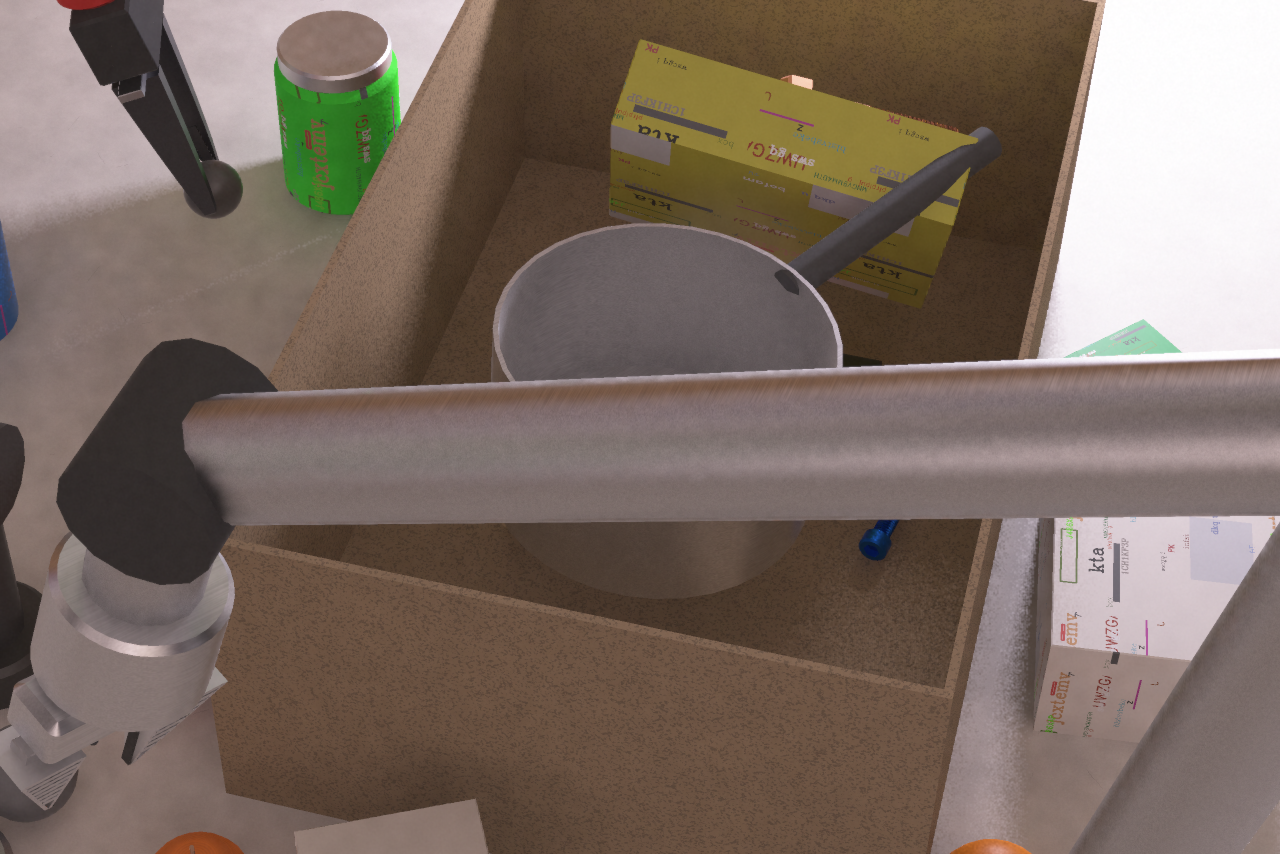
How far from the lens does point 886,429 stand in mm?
782

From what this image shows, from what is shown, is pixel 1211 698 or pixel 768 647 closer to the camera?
pixel 1211 698

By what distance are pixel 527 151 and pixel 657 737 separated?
0.657m

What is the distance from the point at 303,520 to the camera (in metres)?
0.914

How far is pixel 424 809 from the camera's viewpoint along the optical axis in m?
1.345

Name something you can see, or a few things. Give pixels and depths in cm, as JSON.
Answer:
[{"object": "box", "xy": [774, 165], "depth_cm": 155.1}]

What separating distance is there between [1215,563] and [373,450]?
760 millimetres

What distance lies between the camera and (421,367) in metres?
1.696

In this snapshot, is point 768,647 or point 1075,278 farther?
point 1075,278

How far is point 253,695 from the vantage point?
1.394 meters

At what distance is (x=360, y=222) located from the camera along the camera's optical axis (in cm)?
149.2

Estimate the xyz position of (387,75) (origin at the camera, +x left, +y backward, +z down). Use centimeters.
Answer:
(17.5, -176.7, -24.4)

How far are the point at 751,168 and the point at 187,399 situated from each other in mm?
678

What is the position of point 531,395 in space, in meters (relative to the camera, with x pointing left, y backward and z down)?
(0.037, -0.859, -0.011)

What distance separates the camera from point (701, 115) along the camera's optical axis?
155.9 cm

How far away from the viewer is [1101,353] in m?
1.700

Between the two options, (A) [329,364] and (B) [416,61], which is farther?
(B) [416,61]

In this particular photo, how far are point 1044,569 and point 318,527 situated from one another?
441 mm
